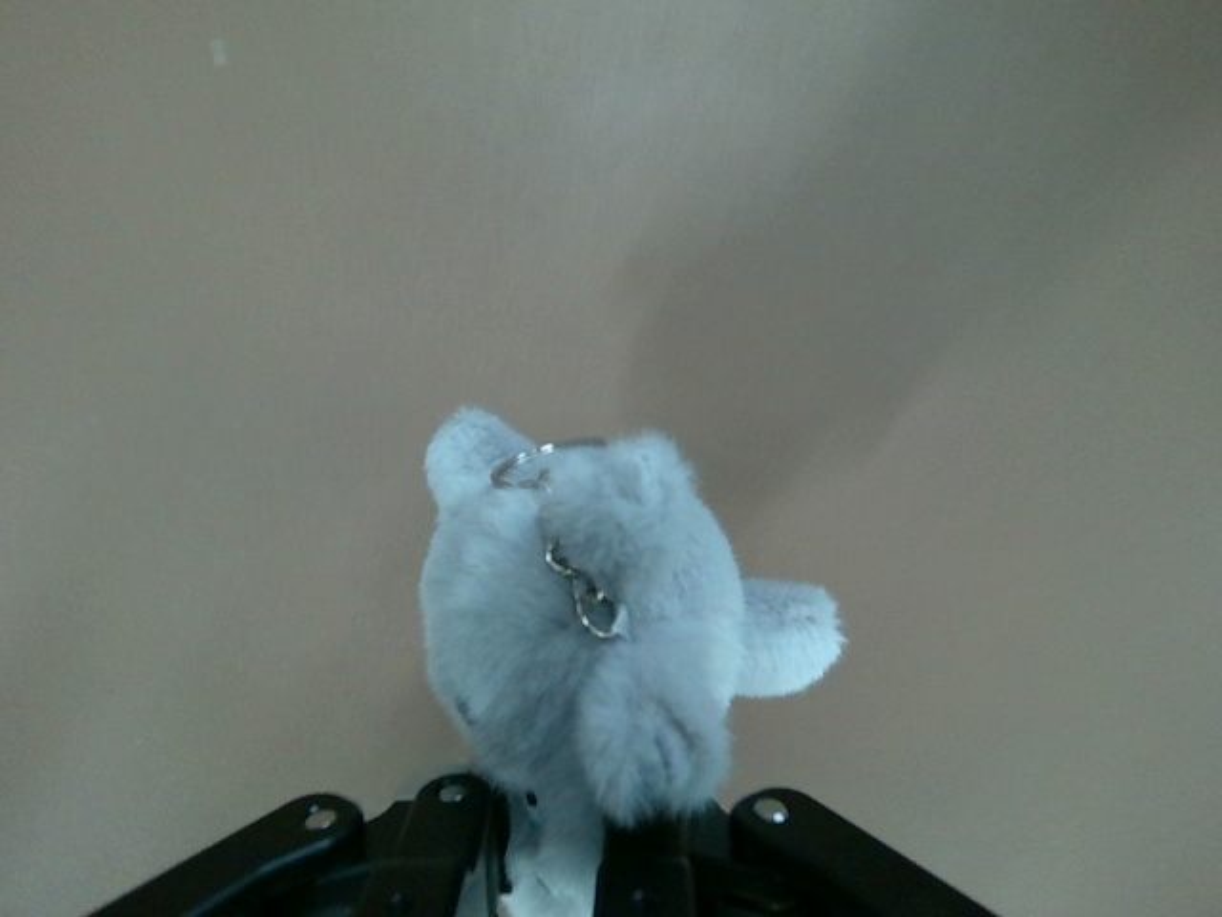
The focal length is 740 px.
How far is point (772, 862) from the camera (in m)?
0.102
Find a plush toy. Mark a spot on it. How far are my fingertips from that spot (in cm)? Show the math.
Where the fingertips would meet: pixel (566, 730), depth ≈ 16.4 cm
Plush toy: pixel (596, 629), depth ≈ 11.2 cm
Ahead = object depth - fingertip depth = 11.2 - 16.4 = -5.2 cm
Right of the fingertips ≈ 0.8 cm
Down from the fingertips ≈ -3.4 cm
Total distance = √(ahead² + right² + down²) = √((-5.2)² + 0.8² + (-3.4)²) = 6.3 cm
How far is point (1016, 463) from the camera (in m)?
0.275
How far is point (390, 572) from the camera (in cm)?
28.5
